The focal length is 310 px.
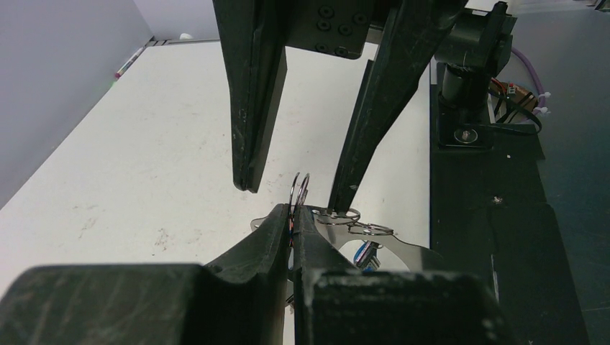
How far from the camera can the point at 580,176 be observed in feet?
1.229

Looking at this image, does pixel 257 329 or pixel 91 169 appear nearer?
pixel 257 329

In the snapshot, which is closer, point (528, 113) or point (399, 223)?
point (399, 223)

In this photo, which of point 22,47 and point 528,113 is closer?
point 528,113

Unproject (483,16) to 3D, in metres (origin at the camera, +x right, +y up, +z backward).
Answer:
(0.207, 0.183, -0.352)

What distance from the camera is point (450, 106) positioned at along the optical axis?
466 mm

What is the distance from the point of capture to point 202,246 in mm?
417

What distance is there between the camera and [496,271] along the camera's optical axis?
32.6 cm

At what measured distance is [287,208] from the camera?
5.47 inches

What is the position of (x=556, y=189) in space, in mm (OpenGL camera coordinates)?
(305, -16, -370)

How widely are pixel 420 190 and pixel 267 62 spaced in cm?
34.5

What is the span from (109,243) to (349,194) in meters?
0.455

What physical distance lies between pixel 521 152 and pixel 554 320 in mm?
210

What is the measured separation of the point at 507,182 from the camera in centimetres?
38.5

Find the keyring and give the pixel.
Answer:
(303,189)

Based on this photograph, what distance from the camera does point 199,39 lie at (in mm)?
842

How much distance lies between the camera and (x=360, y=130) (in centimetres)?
11.0

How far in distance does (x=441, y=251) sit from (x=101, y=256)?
0.452 m
